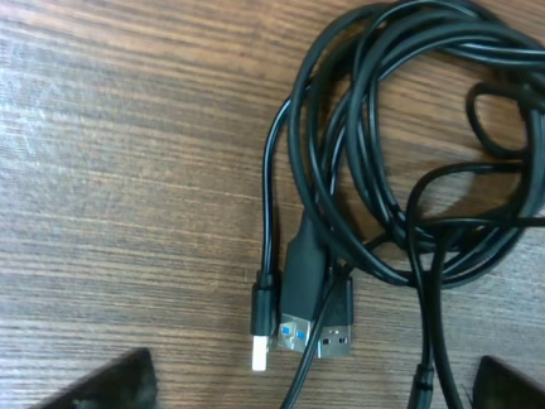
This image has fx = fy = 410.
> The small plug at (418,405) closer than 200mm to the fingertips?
yes
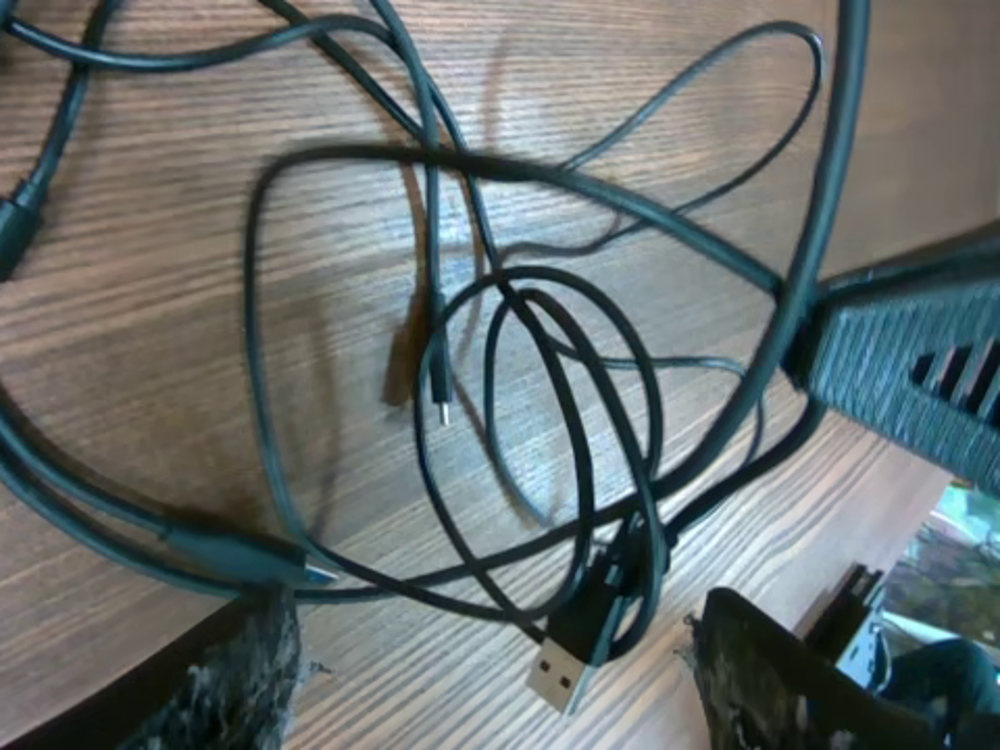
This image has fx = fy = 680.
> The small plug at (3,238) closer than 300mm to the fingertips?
yes
